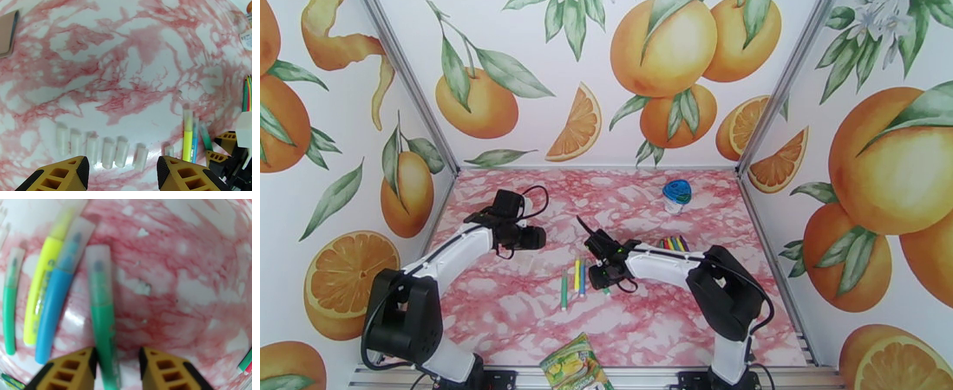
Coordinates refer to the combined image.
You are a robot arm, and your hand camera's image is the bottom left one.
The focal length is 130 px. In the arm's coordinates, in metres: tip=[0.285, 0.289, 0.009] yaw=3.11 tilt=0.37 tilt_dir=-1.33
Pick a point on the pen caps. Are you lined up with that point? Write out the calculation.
Pen caps: at (98, 266)
Spot straight below the gripper: (122, 351)
Gap right in the picture ≈ -0.013 m
Gap up in the picture ≈ 0.064 m
Picture right, in the arm's axes = (cos(yaw), sin(yaw)) = (cos(3.11), sin(3.11)) = (-1.000, 0.032)
Picture up, in the arm's axes = (-sin(yaw), cos(yaw)) = (-0.032, -1.000)
Move = gap right * picture right + gap up * picture up = -0.013 * (-1.000, 0.032) + 0.064 * (-0.032, -1.000) = (0.011, -0.064) m
Target = tip + move = (0.285, 0.289) + (0.011, -0.064) = (0.296, 0.225) m
Distance to move = sqrt(0.011^2 + (-0.064)^2) = 0.065 m
Lined up (within 0.02 m)? 0.065 >= 0.02, so no
